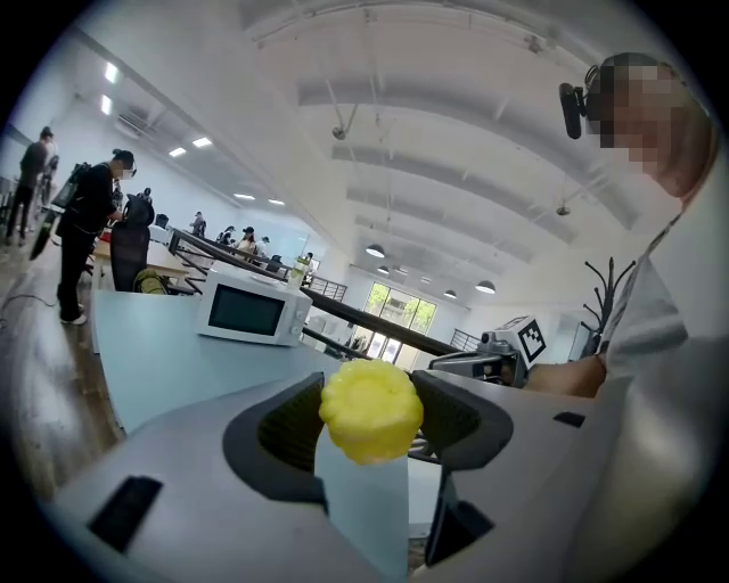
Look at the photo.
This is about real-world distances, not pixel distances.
<question>Calculate the distance from the point at (x=254, y=342) to the point at (x=376, y=227).</question>
<answer>18.9 ft</answer>
<question>Calculate the distance from the point at (x=381, y=158) to the point at (x=442, y=262).</question>
<answer>13.9 ft</answer>
<question>Calculate the distance from the point at (x=453, y=157) to the point at (x=411, y=325).</question>
<answer>19.7 ft</answer>
<question>Report the depth value at the point at (x=411, y=325).</question>
<answer>22.9 ft, roughly.</answer>
<question>Can you tell how far the point at (x=442, y=262) is from the camera?</question>
<answer>Looks like 19.4 ft.</answer>
<question>Could you estimate how far the point at (x=254, y=342) is from the camera?</question>
<answer>Looks like 2.1 ft.</answer>
